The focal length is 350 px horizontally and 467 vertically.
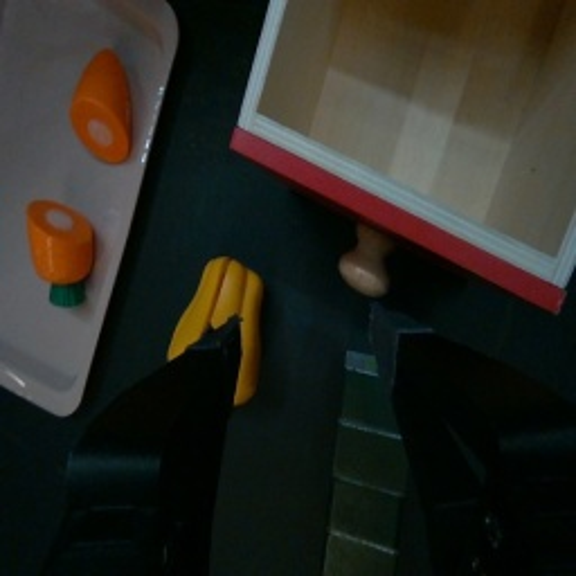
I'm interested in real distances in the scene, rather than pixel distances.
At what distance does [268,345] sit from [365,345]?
6.2 cm

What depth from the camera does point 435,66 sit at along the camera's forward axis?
201 mm

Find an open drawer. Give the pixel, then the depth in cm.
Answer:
(428, 136), 20.3 cm

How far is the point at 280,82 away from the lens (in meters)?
0.150

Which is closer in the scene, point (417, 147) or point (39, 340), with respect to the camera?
point (417, 147)

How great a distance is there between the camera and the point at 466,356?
9.8 cm

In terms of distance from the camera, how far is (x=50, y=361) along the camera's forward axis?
0.272m

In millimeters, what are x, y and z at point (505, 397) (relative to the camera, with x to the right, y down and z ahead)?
(49, 19, 79)

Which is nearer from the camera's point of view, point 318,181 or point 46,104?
point 318,181

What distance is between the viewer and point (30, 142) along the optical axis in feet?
0.886

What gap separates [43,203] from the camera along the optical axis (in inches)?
10.17

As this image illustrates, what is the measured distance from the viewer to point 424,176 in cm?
20.4

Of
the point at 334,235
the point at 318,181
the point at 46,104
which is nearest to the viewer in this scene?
the point at 318,181

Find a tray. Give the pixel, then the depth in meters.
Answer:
(34,372), 0.271 meters

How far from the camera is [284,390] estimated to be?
231 millimetres

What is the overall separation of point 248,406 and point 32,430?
0.184 metres

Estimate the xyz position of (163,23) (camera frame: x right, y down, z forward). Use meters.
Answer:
(-0.086, -0.134, 0.238)

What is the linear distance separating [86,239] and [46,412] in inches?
4.43

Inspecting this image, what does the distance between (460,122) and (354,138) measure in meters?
0.059
